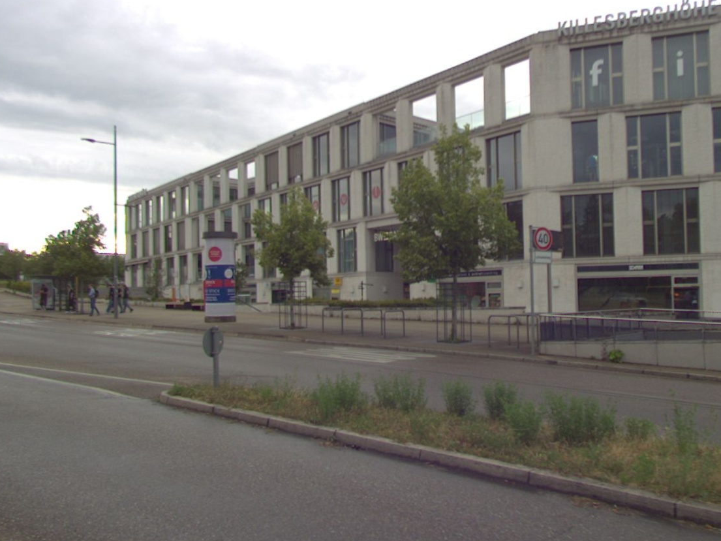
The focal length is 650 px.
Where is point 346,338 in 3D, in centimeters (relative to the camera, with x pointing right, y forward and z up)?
(-43, 2184, -221)

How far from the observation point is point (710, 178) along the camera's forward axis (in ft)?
105

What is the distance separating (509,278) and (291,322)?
13.5 m

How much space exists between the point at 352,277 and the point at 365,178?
7.33 metres

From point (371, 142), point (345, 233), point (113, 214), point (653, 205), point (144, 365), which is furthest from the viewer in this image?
point (345, 233)

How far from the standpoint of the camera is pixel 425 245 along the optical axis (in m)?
19.1

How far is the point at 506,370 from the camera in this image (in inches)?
549

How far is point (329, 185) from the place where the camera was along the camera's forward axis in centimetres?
5253

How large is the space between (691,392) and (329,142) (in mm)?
44240

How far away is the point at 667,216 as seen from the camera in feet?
109

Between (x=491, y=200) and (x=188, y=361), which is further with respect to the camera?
(x=491, y=200)

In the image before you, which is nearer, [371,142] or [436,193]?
[436,193]

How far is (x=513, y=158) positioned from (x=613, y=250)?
762 cm

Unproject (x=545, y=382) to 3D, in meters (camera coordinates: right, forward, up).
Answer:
(3.56, 12.36, -2.09)

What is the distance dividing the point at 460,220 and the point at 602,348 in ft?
19.6

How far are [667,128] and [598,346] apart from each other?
22.8 m

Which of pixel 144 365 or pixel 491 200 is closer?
pixel 144 365

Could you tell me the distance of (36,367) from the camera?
13700 mm

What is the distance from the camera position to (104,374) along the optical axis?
12.7 meters

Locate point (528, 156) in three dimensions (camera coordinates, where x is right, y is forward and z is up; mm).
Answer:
(9387, 35769, 6191)

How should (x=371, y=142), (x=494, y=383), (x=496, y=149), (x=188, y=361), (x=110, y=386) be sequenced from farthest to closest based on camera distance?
(x=371, y=142), (x=496, y=149), (x=188, y=361), (x=494, y=383), (x=110, y=386)

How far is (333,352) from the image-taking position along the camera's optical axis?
18.3 m

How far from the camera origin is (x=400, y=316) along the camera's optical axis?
30227mm
